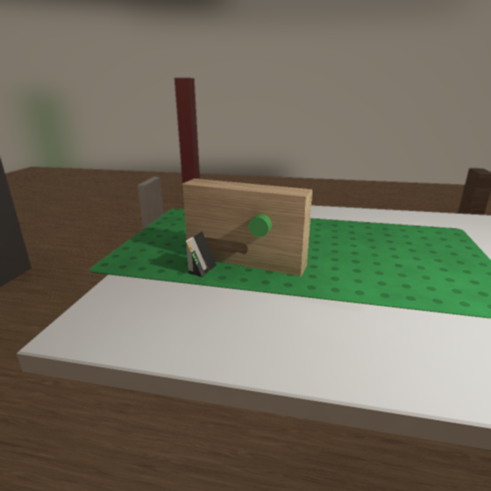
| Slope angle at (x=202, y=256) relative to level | 66° |
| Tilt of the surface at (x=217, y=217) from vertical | 0° |
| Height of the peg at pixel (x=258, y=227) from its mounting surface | 0.014 m |
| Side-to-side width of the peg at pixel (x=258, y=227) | 0.029 m |
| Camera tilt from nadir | 66° |
